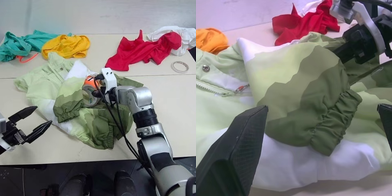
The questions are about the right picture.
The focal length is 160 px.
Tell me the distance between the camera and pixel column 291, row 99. 166 mm
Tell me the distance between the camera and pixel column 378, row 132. 183 mm
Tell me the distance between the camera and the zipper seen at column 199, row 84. 272 mm
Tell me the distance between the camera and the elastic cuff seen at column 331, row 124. 152 mm
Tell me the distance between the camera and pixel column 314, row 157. 163 mm
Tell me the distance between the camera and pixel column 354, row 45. 227 mm
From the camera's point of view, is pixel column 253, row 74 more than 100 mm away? yes
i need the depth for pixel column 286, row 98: 167 mm
